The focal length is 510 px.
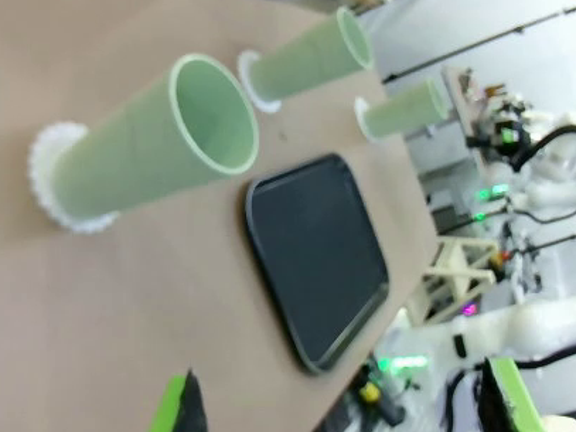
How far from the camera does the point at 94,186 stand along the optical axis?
0.37 m

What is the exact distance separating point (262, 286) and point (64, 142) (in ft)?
0.94

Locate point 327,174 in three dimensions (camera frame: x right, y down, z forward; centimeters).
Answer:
(6.3, -6.5, 82.1)

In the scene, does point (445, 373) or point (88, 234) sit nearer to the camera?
point (88, 234)

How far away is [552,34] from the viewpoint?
275.0cm

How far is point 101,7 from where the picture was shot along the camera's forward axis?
0.49m

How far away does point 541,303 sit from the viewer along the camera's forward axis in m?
1.02

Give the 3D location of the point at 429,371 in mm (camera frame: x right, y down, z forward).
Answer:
(322, 358, 1116)

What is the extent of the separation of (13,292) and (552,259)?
2898 millimetres

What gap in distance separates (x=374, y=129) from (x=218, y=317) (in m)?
0.63

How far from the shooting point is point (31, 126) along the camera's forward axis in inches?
15.43

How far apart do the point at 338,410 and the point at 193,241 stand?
0.54 metres

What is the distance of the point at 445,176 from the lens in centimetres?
252.1

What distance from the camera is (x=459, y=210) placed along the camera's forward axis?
2.47 m

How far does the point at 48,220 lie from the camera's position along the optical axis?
0.39m

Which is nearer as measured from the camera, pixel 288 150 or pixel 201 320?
pixel 201 320

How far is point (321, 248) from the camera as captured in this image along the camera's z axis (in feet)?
2.43

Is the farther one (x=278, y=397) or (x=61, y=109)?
(x=278, y=397)

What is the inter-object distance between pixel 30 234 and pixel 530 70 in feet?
10.34

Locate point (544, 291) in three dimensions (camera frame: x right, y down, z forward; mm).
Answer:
(1425, 427, 2620)

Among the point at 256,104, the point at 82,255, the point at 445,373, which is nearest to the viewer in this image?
the point at 82,255

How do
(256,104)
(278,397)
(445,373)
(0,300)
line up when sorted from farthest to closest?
(445,373)
(256,104)
(278,397)
(0,300)

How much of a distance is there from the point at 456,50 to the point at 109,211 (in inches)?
118.93
